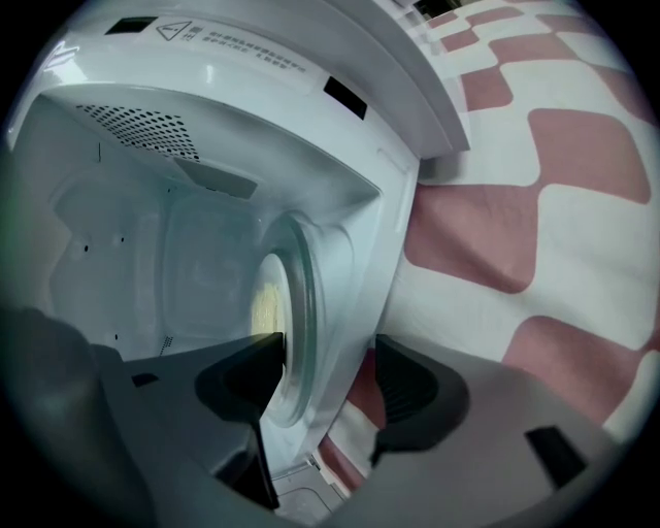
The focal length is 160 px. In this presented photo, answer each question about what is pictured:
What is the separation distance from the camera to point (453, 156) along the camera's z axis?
3.35 inches

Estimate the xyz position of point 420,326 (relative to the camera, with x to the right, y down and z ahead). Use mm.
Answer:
(60, 44, 92)

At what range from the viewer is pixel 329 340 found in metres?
0.092

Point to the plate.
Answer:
(271, 270)

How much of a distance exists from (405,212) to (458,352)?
9.1 centimetres

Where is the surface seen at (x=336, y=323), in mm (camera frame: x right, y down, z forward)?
(3, 38, 91)

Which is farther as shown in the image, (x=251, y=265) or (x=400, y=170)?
(x=251, y=265)

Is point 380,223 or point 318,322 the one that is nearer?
point 380,223

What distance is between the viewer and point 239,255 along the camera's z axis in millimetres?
264

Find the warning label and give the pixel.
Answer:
[232, 52]

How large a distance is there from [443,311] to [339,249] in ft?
0.252

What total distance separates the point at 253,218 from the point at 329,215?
211 millimetres

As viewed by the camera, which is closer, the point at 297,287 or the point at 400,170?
the point at 400,170

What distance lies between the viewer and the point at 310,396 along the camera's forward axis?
0.300ft

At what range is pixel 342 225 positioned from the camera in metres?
0.099

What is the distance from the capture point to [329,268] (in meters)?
0.102

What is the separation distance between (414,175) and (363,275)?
0.238 feet

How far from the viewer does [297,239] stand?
0.130 meters

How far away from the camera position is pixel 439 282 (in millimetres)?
87
